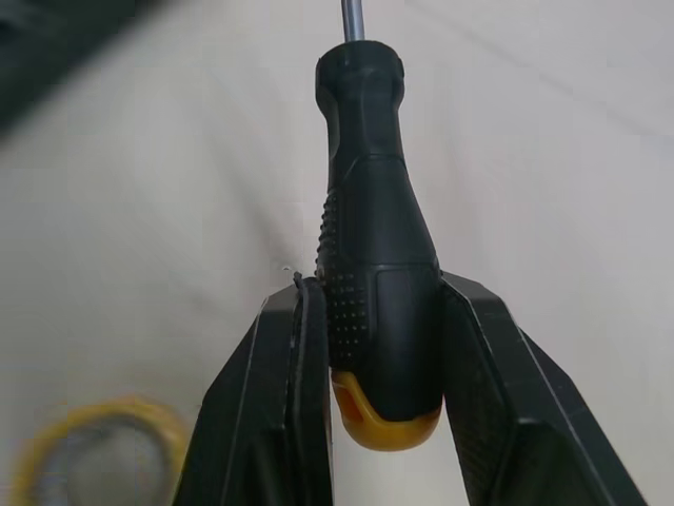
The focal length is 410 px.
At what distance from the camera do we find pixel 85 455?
118 mm

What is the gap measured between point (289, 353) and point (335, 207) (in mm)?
35

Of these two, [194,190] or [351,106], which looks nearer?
[351,106]

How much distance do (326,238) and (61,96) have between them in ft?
0.49

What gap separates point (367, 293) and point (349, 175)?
25 millimetres

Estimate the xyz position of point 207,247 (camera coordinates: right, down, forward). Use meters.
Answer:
(-0.048, -0.003, 0.153)

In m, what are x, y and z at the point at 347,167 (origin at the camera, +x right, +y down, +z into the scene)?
(0.002, -0.019, 0.087)

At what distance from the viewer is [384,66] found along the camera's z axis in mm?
90

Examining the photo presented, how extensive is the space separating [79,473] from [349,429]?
0.09 meters

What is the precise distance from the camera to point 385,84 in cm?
9.0

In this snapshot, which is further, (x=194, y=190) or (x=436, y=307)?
(x=194, y=190)

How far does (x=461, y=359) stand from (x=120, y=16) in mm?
194

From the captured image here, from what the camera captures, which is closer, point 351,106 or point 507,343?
point 507,343

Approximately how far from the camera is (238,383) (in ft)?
0.20

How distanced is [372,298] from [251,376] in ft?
0.09

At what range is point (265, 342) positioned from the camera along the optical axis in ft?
0.22

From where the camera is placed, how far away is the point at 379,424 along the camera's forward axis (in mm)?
78

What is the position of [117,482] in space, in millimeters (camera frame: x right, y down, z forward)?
(-63, 65, 119)

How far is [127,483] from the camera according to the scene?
11.9 cm

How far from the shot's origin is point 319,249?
9.0 cm

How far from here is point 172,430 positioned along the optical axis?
4.92 inches

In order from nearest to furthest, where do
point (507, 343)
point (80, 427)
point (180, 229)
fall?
1. point (507, 343)
2. point (80, 427)
3. point (180, 229)

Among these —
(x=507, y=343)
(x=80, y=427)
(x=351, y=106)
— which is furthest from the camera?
(x=80, y=427)
